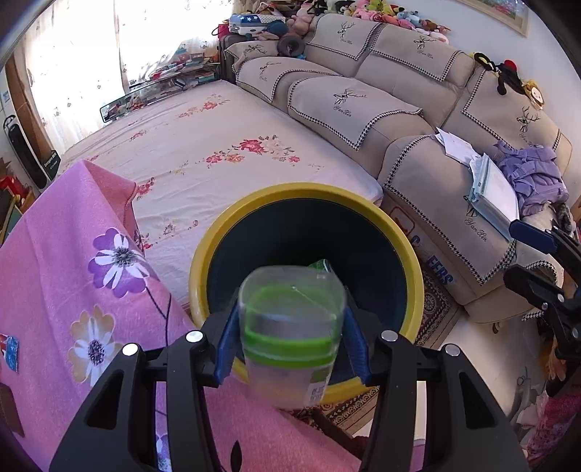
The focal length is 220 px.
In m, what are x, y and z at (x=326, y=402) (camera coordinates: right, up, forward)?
(0.030, -0.128, 0.140)

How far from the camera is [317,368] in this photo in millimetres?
85

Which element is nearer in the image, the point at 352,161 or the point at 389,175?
the point at 389,175

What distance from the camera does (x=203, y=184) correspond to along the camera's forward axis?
898 millimetres

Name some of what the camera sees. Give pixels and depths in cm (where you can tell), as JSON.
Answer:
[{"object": "yellow-rimmed trash bin", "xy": [410, 261], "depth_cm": 21.1}, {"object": "clear plastic jar", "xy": [291, 327]}]

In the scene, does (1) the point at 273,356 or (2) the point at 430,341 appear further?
(2) the point at 430,341

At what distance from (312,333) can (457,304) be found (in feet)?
3.901

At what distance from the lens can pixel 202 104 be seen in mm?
1395

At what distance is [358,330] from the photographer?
8.0 cm

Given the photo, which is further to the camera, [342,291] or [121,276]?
[121,276]

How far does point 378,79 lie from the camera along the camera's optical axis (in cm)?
111.4

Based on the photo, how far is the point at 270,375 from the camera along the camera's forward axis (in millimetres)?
87

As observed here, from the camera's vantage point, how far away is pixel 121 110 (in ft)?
4.631

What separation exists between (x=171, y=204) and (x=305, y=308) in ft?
2.965

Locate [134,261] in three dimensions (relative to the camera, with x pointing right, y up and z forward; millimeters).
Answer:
(-123, -18, 148)

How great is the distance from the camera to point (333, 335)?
84 millimetres

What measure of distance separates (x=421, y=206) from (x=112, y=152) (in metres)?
1.798

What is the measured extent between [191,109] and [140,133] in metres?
0.414
